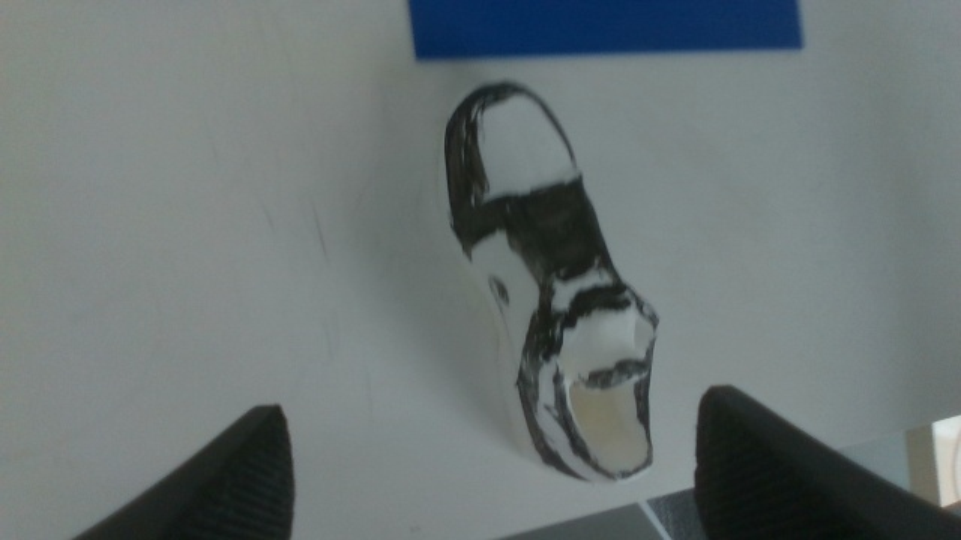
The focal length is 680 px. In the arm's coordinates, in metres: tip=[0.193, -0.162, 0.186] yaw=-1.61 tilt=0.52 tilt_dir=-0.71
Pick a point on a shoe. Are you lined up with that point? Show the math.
Shoe: pixel (578, 323)
Where the gripper would land: (361, 355)
Offset right in the picture ≈ 0.063 m
Offset up in the picture ≈ 0.012 m
Picture right, in the arm's axes = (cos(yaw), sin(yaw)) = (cos(-1.61), sin(-1.61)) = (-0.039, -0.999)
Picture up, in the arm's axes = (-sin(yaw), cos(yaw)) = (0.999, -0.039)
Move = offset right · picture right + offset up · picture up = 0.063 · (-0.039, -0.999) + 0.012 · (0.999, -0.039) = (0.010, -0.063) m
Goal = tip + move = (0.193, -0.162) + (0.010, -0.063) = (0.203, -0.225) m
Distance to move = √(0.010² + (-0.063)²) = 0.064 m
Lined up (within 0.02 m)? 0.064 ≥ 0.02, so no
